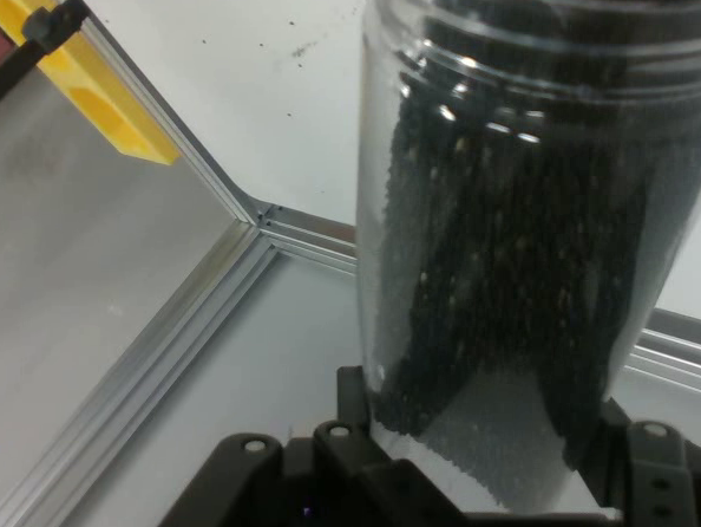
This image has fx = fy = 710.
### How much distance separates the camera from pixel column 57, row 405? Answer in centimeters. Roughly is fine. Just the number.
110

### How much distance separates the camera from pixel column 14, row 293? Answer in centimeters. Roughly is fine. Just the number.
134

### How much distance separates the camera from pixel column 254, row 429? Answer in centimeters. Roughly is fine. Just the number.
87

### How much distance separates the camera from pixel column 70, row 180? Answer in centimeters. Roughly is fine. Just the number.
155

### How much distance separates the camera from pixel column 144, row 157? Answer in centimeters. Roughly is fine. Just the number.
104

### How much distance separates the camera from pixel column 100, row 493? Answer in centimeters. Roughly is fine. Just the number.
91

